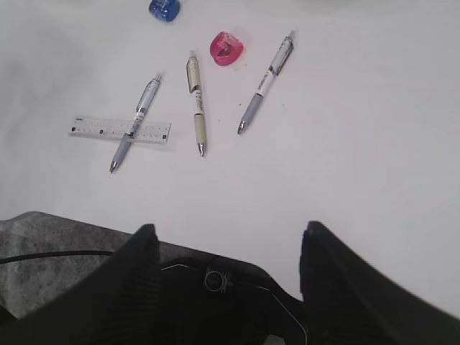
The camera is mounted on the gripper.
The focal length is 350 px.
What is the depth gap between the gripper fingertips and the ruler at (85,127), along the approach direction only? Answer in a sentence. Ignoring sideways offset, the ruler at (85,127) is ahead of the fingertips along the gripper's axis by 37.6 cm.
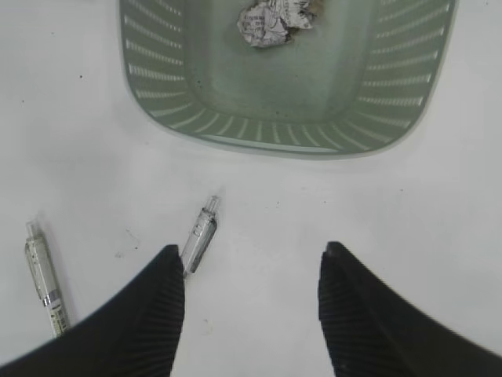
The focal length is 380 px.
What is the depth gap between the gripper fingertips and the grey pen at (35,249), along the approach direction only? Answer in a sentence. Ignoring sideways offset, the grey pen at (35,249) is ahead of the fingertips along the gripper's axis by 13.8 cm.
